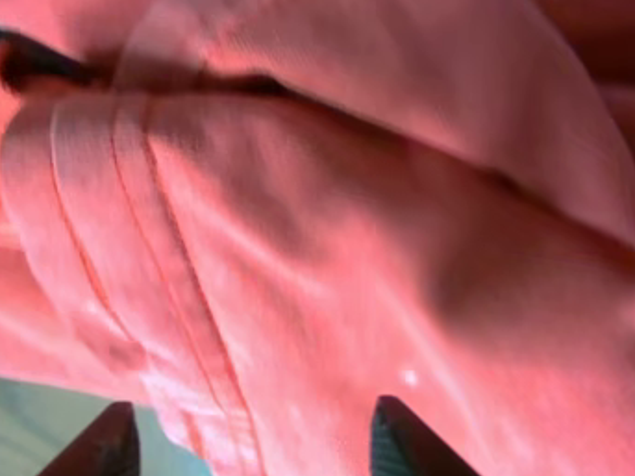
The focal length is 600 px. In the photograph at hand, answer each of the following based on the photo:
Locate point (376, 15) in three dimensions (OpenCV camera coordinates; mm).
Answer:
(11, -41, 113)

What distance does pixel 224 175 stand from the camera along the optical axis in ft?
0.388

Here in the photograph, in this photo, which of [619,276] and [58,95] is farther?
[58,95]

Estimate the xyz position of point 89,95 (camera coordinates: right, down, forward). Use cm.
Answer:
(-5.1, -3.2, 12.9)

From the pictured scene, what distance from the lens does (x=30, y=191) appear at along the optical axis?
129 millimetres

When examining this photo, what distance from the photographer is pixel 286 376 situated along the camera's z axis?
14.4 centimetres

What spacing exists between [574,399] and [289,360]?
5.9 cm

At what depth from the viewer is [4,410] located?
0.246 meters

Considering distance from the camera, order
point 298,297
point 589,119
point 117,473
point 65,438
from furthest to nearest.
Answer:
1. point 65,438
2. point 298,297
3. point 589,119
4. point 117,473

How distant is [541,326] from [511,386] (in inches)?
0.52

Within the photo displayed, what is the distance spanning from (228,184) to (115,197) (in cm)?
2.6

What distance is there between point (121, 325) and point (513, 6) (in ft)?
0.354

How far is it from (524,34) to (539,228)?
35mm

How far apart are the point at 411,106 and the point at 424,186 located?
1.5cm

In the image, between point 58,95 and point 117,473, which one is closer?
point 117,473

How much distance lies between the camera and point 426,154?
0.387 feet

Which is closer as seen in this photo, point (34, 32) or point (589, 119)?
point (589, 119)

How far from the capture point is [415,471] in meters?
0.073

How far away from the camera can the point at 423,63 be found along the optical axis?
113mm

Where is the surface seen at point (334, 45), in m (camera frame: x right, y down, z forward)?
(0.003, -0.036, 0.114)

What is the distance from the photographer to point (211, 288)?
0.133m

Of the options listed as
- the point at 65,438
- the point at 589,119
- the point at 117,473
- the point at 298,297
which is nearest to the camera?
the point at 117,473

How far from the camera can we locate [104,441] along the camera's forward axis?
0.075 metres
